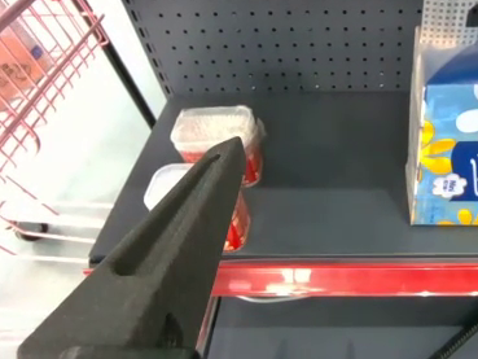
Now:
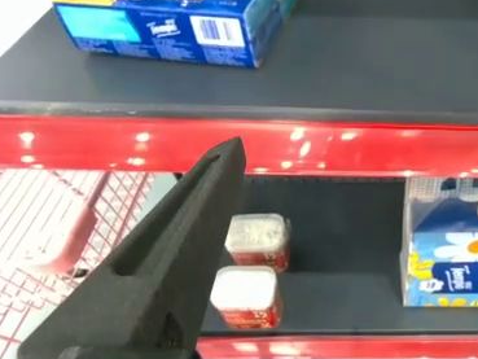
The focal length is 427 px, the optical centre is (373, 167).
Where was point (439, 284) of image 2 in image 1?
[461, 184]
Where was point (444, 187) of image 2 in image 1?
[471, 23]
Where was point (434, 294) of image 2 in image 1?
[453, 203]
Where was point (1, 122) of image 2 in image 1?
out of view
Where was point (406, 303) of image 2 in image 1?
[413, 220]
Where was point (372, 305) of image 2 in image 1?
[369, 224]
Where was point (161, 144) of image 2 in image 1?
out of view
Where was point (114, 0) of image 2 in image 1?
out of view
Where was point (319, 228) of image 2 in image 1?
[302, 139]
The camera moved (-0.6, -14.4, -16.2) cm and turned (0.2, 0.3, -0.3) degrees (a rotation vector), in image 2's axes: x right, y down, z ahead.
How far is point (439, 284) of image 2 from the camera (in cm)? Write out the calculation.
Same point in image 1: (461, 184)
Lens distortion: small
Without the rotation = (461, 184) rotated by (-0.2, -0.3, 0.3) degrees = (459, 186)
Disparity in y = 186 - 284 = -98 px
Pixels from centre = 186 - 167 = 19 px
Depth = (focal length * move down - pixels from centre * move ahead) / disparity = (427 * (-14.4) - 19 * (-16.2)) / (-98) = (-6148.8 - (-307.8)) / (-98) = -5841 / (-98) = 59.6 cm
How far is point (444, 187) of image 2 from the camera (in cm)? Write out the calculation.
Same point in image 1: (471, 23)
Lens distortion: small
Without the rotation = (471, 23) rotated by (-0.2, -0.3, 0.3) degrees = (469, 25)
Disparity in y = 25 - 187 = -162 px
Pixels from centre = 25 - 167 = -142 px
Depth = (focal length * move down - pixels from centre * move ahead) / disparity = (427 * (-14.4) - (-142) * (-16.2)) / (-162) = (-6148.8 - 2300.4) / (-162) = -8449.2 / (-162) = 52.2 cm
